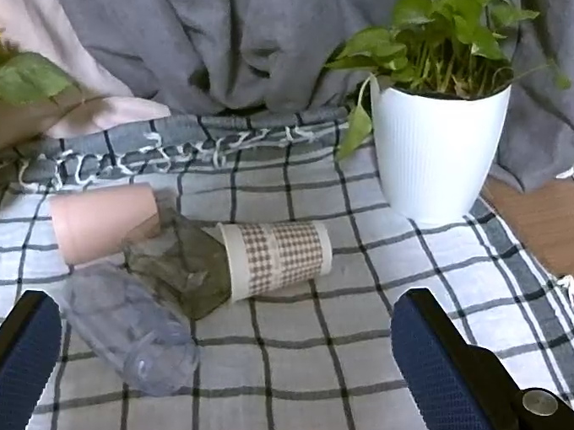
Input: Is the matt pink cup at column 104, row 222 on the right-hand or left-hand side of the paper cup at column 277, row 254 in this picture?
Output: Left
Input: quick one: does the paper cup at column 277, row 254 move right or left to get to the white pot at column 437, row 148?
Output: Right
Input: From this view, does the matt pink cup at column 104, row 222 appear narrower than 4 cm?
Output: Nope
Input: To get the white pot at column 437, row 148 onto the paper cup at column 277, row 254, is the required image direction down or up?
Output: Down
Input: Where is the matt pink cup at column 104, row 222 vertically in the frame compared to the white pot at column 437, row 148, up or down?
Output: Down
